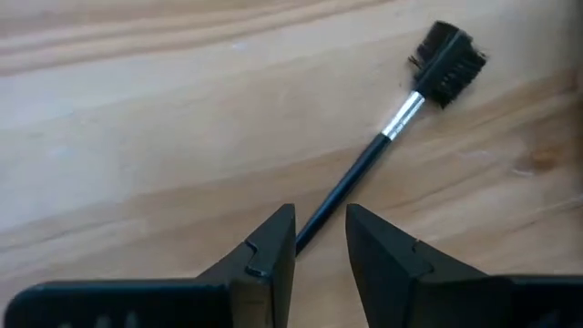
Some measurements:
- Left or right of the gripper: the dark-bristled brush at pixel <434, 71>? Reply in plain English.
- For the dark-bristled brush at pixel <434, 71>, it's right.
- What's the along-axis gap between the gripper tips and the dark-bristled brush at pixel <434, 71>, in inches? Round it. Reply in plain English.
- 1 inch along the approach axis.
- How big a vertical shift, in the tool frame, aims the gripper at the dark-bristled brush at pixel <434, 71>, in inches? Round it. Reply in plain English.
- 2 inches up in the tool frame.
